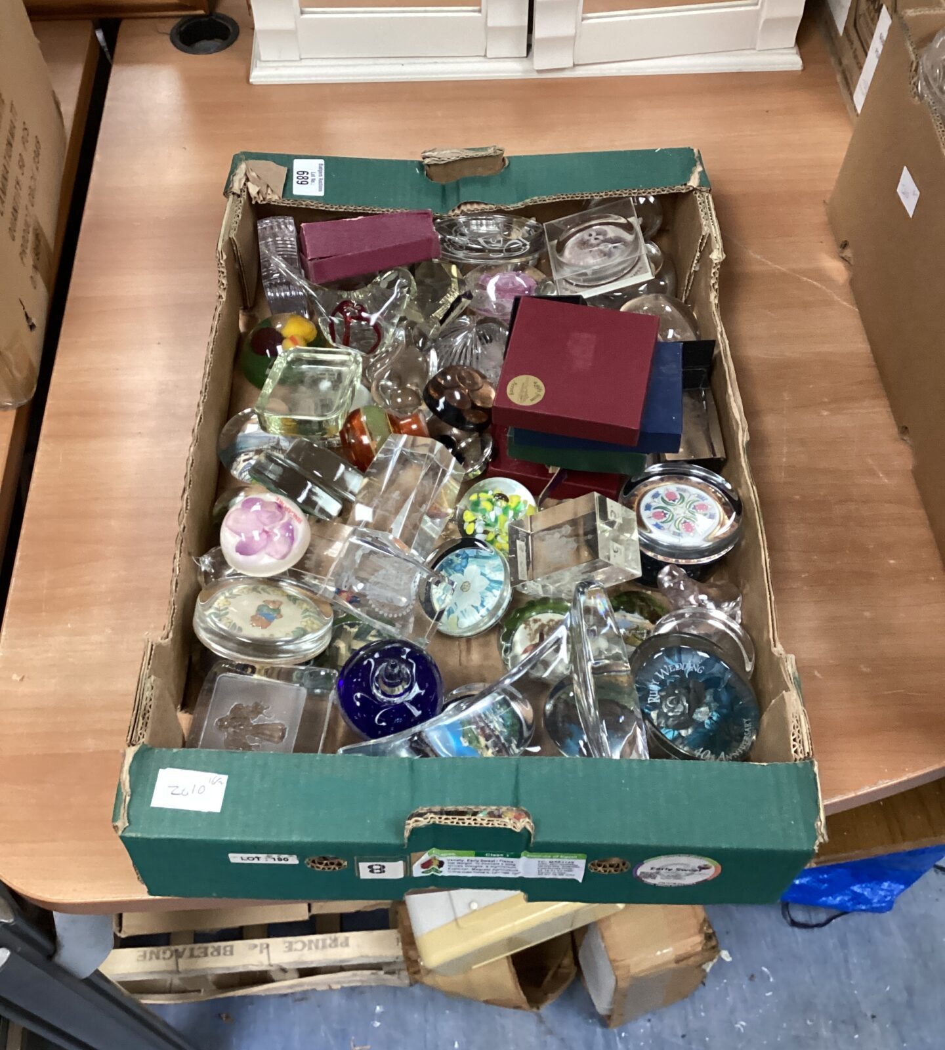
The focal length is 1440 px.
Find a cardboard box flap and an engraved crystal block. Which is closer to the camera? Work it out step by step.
Cardboard box flap: at (453, 782), depth ≈ 87.6 cm
Engraved crystal block: at (573, 546), depth ≈ 102.4 cm
Comparison: 87.6 < 102.4
Closer to the camera: cardboard box flap
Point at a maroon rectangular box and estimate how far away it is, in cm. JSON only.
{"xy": [577, 372], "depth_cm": 104.3}
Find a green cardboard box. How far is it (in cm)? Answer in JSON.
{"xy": [461, 800], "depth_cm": 87.1}
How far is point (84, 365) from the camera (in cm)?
116.6
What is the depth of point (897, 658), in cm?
102.5
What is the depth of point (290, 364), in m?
1.11
